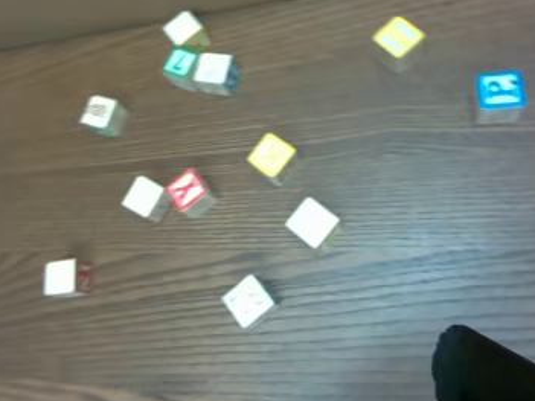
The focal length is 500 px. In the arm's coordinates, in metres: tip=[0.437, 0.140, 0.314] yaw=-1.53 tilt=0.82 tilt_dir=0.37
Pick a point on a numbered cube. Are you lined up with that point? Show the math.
Numbered cube: at (502, 90)
Where the gripper would land if lowered straight down: (342, 341)
Gap right in the image ≈ 0.132 m
Gap up in the image ≈ 0.179 m
Image right, in the arm's axes = (cos(yaw), sin(yaw)) = (cos(-1.53), sin(-1.53)) = (0.041, -0.999)
Image up, in the arm's axes = (-sin(yaw), cos(yaw)) = (0.999, 0.041)
Move = gap right · image right + gap up · image up = 0.132 · (0.041, -0.999) + 0.179 · (0.999, 0.041) = (0.184, -0.125) m
Goal = tip + move = (0.437, 0.140) + (0.184, -0.125) = (0.621, 0.015) m
Length of the move = √(0.184² + (-0.125)²) = 0.222 m
Lined up (within 0.02 m)? 0.222 ≥ 0.02, so no
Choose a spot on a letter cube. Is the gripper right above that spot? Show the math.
Letter cube: at (192, 198)
Where the gripper would land if lowered straight down: (342, 341)
Gap right in the image ≈ -0.116 m
Gap up in the image ≈ 0.116 m
Image right, in the arm's axes = (cos(yaw), sin(yaw)) = (cos(-1.53), sin(-1.53)) = (0.041, -0.999)
Image up, in the arm's axes = (-sin(yaw), cos(yaw)) = (0.999, 0.041)
Move = gap right · image right + gap up · image up = -0.116 · (0.041, -0.999) + 0.116 · (0.999, 0.041) = (0.111, 0.121) m
Goal = tip + move = (0.437, 0.140) + (0.111, 0.121) = (0.548, 0.261) m
Length of the move = √(0.111² + 0.121²) = 0.164 m
Lined up (within 0.02 m)? 0.164 ≥ 0.02, so no
